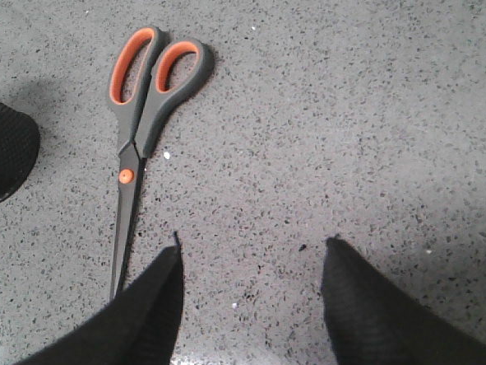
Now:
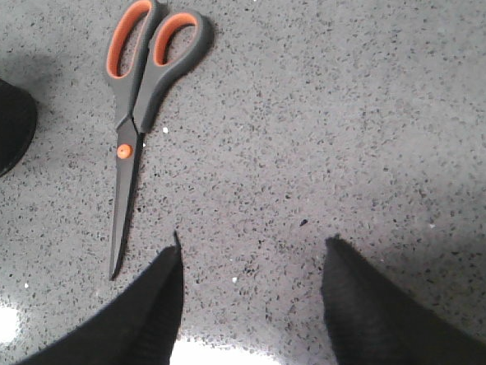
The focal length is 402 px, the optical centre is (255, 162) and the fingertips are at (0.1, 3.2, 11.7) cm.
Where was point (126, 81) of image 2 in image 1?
[128, 107]
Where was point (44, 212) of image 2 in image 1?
[46, 236]
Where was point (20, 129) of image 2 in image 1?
[22, 153]
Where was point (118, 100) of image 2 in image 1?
[120, 126]
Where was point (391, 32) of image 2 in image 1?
[385, 60]
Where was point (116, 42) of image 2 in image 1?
[119, 69]
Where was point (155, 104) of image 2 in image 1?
[157, 129]
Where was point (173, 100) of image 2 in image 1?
[174, 126]
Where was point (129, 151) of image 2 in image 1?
[131, 175]
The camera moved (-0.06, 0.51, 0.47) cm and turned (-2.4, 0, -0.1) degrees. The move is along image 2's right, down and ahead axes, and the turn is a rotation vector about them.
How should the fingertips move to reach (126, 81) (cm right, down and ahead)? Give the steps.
In image 1: (128, 107)
Lens distortion: small
Corrected for the turn = (128, 107) rotated by (2.4, 0, 0.1) degrees = (127, 90)
Parallax in y = 90 - 81 = 9 px, too small to triangulate
Depth ~ 28.0 cm
Right of the camera = (x - centre x) * depth / focal length = (126 - 255) * 28.0 / 402 = -9.0 cm
Down from the camera = (y - centre y) * depth / focal length = (81 - 162) * 28.0 / 402 = -5.6 cm
Offset = (right, down, depth) - fingertips = (-9.0, -5.6, 28.0) - (0.1, 3.2, 11.7) = (-9.1, -8.8, 16.3) cm
Between the fingers? no
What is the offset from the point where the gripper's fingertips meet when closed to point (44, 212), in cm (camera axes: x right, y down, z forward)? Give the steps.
In image 1: (46, 236)
Lens distortion: small
Corrected for the turn = (46, 236) rotated by (2.4, 0, 0.1) degrees = (47, 218)
Parallax in y = 218 - 212 = 6 px, too small to triangulate
Depth ~ 27.8 cm
Right of the camera ~ -14.4 cm
Down from the camera ~ 3.4 cm
Offset = (right, down, depth) - fingertips = (-14.4, 3.4, 27.8) - (0.1, 3.2, 11.7) = (-14.5, 0.2, 16.1) cm
Between the fingers? no
